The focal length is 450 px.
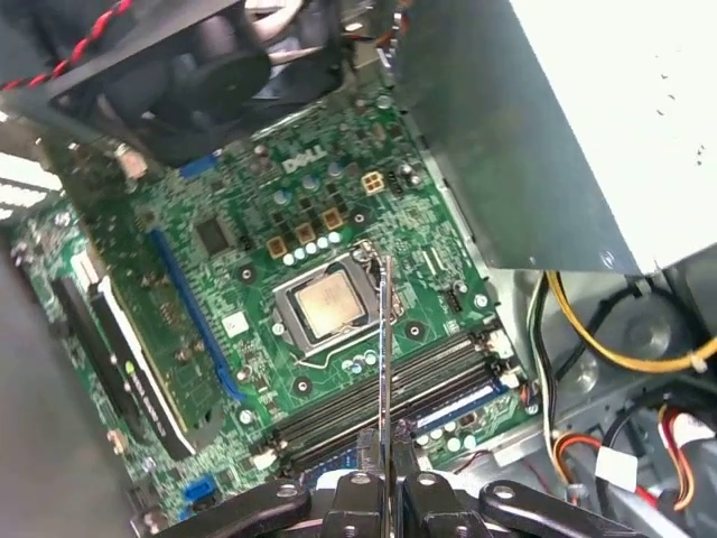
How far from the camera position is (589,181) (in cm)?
12.9

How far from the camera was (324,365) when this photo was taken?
0.266m

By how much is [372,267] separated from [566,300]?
10.9 centimetres

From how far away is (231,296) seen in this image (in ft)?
0.876

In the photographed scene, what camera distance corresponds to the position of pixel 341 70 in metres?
0.198

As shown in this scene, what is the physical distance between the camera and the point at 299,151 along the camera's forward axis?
266mm

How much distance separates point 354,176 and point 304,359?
0.113 metres

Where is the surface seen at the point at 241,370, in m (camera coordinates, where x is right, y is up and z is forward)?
(-0.067, -0.055, 0.258)

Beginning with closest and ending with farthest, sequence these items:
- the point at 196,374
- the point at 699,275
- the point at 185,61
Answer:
the point at 185,61 < the point at 196,374 < the point at 699,275

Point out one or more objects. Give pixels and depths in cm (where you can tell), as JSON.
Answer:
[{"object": "processor socket", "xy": [327, 306], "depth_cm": 26.1}, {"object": "ram", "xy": [383, 337]}]

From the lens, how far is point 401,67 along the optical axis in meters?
0.249

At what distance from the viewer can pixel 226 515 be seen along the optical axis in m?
0.092

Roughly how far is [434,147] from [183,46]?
0.156m

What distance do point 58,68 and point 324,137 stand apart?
0.514ft

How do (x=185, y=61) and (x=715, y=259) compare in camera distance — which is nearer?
(x=185, y=61)

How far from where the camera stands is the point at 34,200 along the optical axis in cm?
24.8

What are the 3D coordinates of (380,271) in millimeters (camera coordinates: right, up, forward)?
(14, 2, 263)

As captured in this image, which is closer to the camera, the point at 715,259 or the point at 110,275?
the point at 110,275
